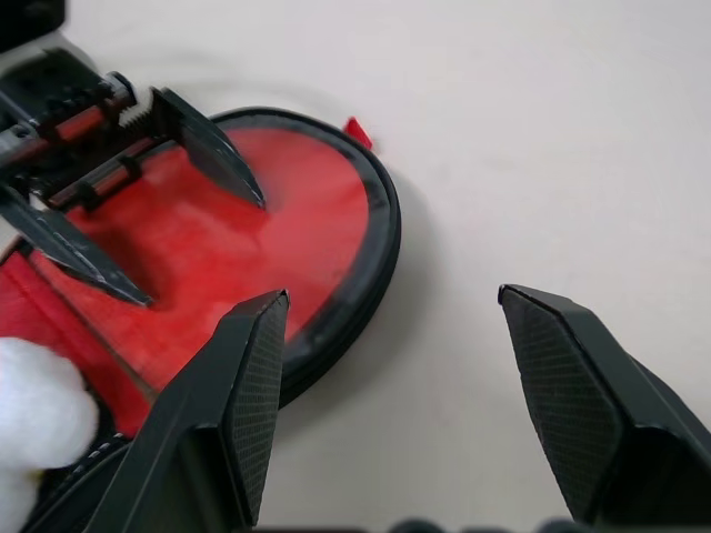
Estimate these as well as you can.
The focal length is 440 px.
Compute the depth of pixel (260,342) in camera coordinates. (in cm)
Pixel (260,342) is at a depth of 7.6 cm.

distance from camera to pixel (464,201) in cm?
Judging by eye, pixel (464,201) is 21.6 cm from the camera.

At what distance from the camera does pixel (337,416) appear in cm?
The scene depth at pixel (337,416) is 16.2 cm.

